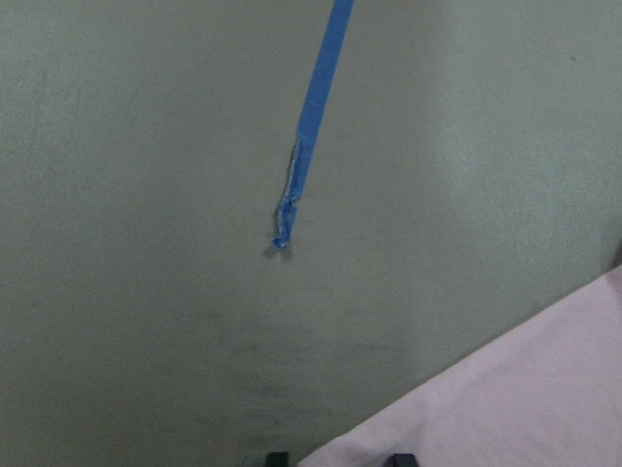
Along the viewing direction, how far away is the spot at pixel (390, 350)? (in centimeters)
16.9
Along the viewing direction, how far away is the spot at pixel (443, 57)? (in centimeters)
22.4
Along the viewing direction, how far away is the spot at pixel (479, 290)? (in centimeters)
18.0
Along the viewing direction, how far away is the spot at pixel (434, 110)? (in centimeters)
21.1
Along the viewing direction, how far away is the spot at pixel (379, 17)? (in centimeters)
23.1
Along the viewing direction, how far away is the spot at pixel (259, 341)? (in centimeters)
16.8
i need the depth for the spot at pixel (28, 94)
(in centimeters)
20.2
